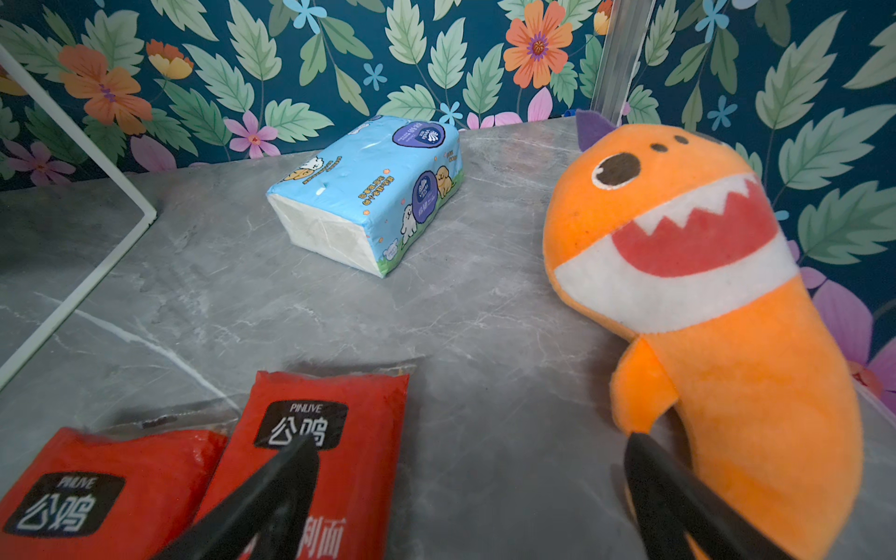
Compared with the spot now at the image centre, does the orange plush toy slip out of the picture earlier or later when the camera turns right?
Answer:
later
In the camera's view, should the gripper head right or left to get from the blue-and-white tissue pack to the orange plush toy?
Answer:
right
